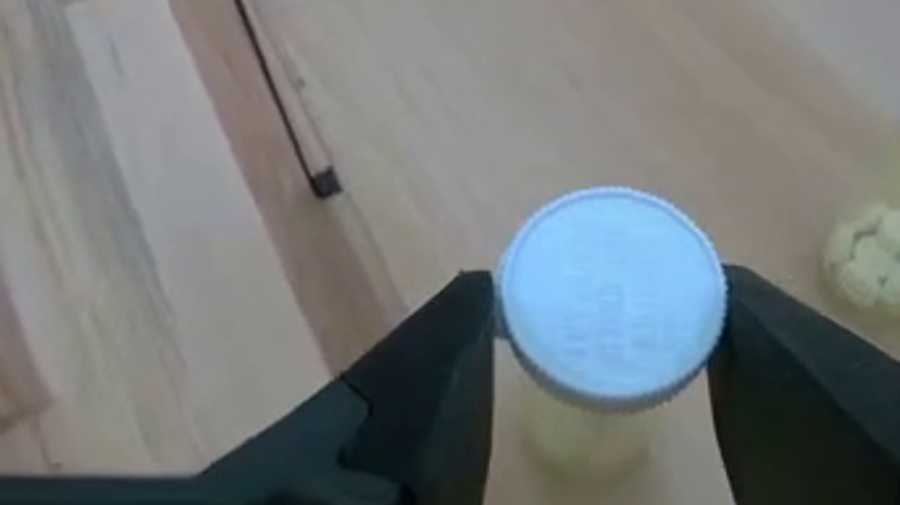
Wider than 0.05 meters? I mean the white cap at (614, 280).
A. Yes
B. No
B.
What distance separates the white cap at (614, 280) from the camera?
A. 0.100 meters
B. 0.062 meters
A.
